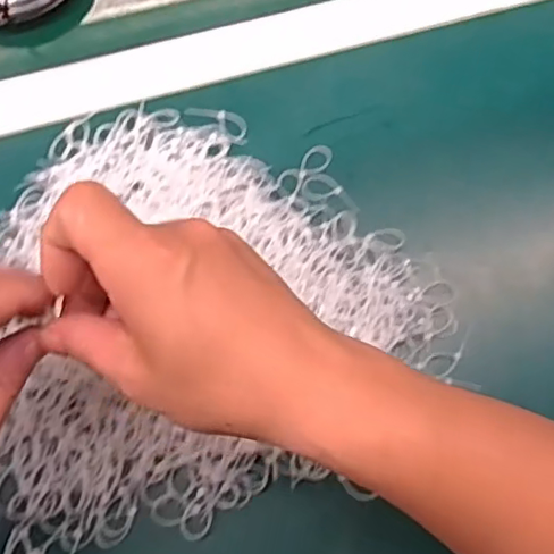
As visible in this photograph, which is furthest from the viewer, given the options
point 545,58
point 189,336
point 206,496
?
point 545,58

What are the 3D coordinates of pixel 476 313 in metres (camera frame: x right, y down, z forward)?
(0.124, 0.022, 0.408)

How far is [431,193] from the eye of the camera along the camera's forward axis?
0.43 metres

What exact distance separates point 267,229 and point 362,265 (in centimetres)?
6.3

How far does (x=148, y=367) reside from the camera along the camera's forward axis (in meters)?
0.27

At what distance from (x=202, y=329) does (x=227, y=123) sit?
0.23 metres

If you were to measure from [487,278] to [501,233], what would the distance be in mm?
32

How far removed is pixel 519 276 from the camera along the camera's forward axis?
41.3 cm

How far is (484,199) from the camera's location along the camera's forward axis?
1.389ft

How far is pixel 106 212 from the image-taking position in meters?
0.27

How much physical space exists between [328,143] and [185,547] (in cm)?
25.3

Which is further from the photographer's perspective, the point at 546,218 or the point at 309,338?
the point at 546,218

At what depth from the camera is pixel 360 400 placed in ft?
0.89

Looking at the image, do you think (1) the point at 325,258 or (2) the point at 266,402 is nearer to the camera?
(2) the point at 266,402

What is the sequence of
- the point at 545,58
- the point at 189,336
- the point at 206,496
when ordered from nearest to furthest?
the point at 189,336, the point at 206,496, the point at 545,58

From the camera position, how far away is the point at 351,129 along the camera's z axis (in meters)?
0.45

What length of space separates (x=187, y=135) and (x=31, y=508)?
9.20 inches

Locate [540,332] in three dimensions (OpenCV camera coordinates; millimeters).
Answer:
(165, 34, 405)

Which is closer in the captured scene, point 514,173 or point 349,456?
point 349,456

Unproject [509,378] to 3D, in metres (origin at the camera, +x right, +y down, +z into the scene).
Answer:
(0.141, 0.061, 0.397)

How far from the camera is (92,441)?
0.40 m

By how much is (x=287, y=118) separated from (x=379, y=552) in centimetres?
27.2

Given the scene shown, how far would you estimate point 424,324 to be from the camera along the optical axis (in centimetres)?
40.4
